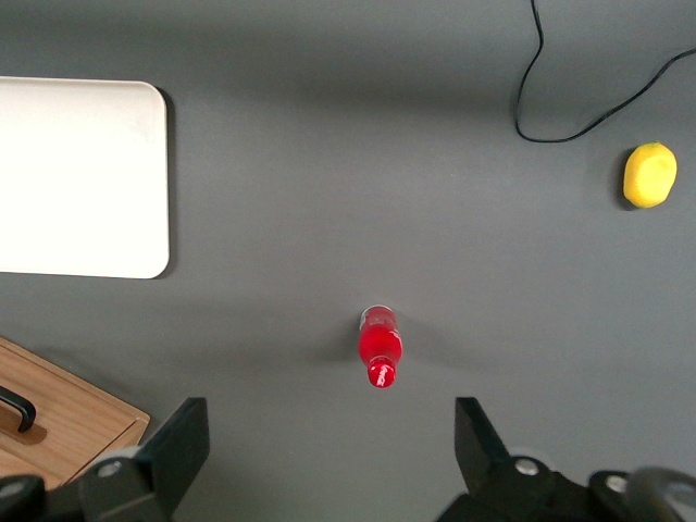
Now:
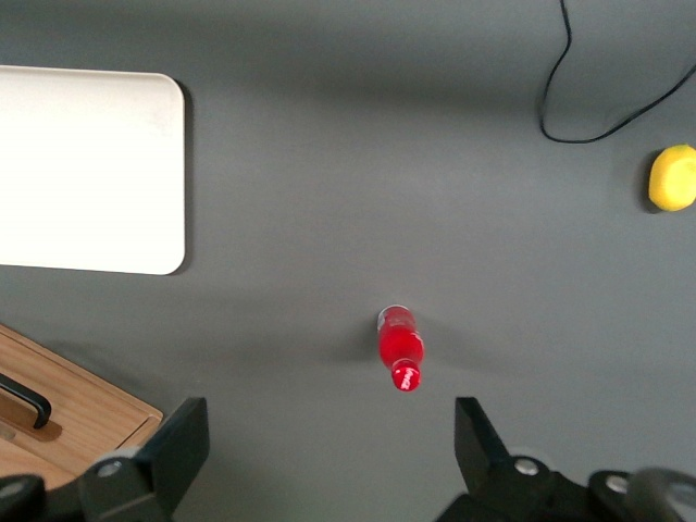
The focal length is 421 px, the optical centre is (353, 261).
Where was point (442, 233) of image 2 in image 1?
[421, 233]
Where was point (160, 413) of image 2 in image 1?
[147, 416]
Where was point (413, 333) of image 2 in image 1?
[392, 331]
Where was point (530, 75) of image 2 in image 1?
[504, 77]
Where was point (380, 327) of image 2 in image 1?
[361, 327]
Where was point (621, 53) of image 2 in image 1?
[592, 55]
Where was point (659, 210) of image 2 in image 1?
[634, 207]
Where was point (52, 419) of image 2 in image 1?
[37, 422]
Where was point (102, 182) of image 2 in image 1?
[87, 188]
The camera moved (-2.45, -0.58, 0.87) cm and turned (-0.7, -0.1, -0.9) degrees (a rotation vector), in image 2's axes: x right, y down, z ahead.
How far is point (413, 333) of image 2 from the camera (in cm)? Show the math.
Match in image 1: (392, 331)
Lens distortion: small
Without the rotation = (392, 331) rotated by (0.7, 0.1, 0.9) degrees = (392, 326)
Disparity in x = 392 − 413 = -21 px
Pixels from centre = 392 − 353 = 39 px
Depth = (focal length × move right − pixels from centre × move ahead) ÷ disparity = (421 × (-2.45) − 39 × 0.87) ÷ (-21) = (-1031.45 − 33.93) ÷ (-21) = -1065.38 ÷ (-21) = 50.7 cm
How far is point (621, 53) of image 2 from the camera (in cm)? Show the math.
Match in image 1: (592, 55)
Lens distortion: small
Without the rotation = (592, 55) rotated by (0.7, 0.1, 0.9) degrees = (598, 52)
Disparity in x = 598 − 621 = -23 px
Pixels from centre = 598 − 353 = 245 px
Depth = (focal length × move right − pixels from centre × move ahead) ÷ disparity = (421 × (-2.45) − 245 × 0.87) ÷ (-23) = (-1031.45 − 213.15) ÷ (-23) = -1244.6 ÷ (-23) = 54.1 cm
